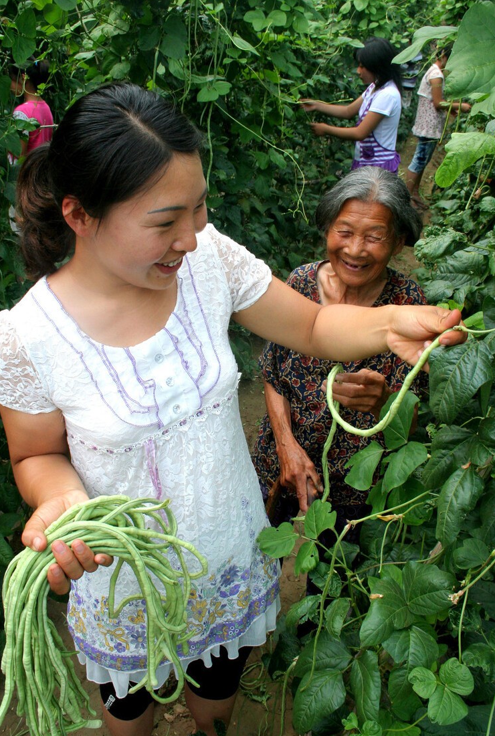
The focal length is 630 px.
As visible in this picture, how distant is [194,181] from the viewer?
3.88ft

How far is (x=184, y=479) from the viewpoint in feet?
4.53

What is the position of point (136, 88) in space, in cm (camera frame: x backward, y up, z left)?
(-122, 54, 22)

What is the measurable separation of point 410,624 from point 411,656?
6 centimetres

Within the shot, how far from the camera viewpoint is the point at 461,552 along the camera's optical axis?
1123mm

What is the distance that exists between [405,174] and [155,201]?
251 inches

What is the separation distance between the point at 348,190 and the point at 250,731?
6.05 feet

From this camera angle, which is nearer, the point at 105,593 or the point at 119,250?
the point at 119,250

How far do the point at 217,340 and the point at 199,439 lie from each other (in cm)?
23

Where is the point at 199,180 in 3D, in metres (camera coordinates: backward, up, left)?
(-1.20, 0.36, 0.09)

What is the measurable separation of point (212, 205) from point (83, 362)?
196 cm

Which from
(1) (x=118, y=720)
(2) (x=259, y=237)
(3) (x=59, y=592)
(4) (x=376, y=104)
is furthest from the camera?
(4) (x=376, y=104)

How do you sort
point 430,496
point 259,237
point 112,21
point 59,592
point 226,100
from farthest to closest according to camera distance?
point 259,237 → point 226,100 → point 112,21 → point 430,496 → point 59,592

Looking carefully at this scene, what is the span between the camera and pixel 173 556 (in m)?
1.44

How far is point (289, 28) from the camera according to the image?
10.2ft

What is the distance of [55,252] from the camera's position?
1337 millimetres

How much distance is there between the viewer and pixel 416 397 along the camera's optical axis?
1.26m

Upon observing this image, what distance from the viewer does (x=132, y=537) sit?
1.10 metres

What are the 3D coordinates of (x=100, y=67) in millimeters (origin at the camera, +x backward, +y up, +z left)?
(-2530, 1211, 592)

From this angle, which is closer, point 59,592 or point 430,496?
point 59,592

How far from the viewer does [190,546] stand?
3.57 feet

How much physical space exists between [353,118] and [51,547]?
5066 mm

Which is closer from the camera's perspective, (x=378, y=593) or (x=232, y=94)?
(x=378, y=593)
